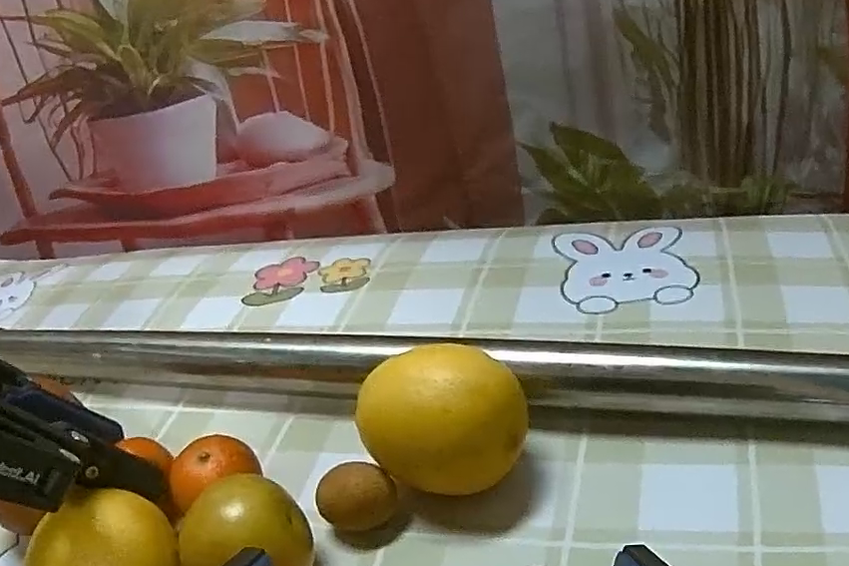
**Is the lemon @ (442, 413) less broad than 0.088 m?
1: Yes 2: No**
1

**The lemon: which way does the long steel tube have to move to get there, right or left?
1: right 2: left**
2

